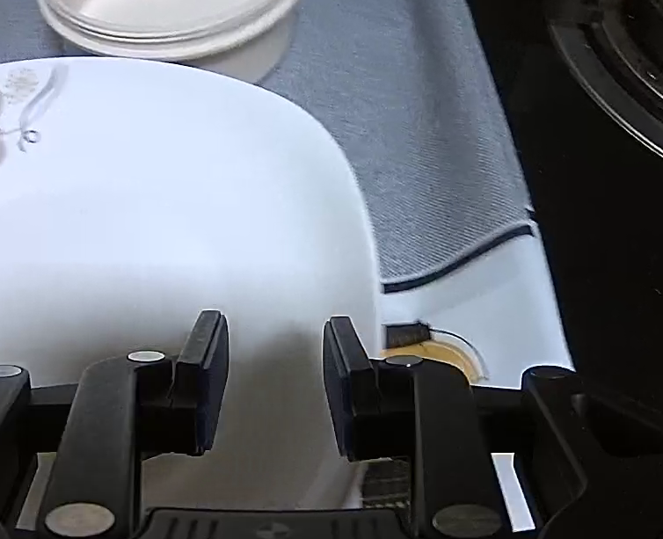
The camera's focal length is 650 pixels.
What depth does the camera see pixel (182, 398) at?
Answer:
97 mm
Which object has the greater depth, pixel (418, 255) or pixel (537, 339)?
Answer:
Pixel (418, 255)
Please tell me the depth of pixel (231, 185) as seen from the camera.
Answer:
227 mm
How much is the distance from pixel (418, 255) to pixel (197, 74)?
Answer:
106 mm
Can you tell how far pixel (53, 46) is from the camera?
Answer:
295 mm
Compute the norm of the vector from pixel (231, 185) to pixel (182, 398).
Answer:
139 mm
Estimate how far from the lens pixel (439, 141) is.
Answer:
269 mm
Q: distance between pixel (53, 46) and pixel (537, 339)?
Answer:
262 mm
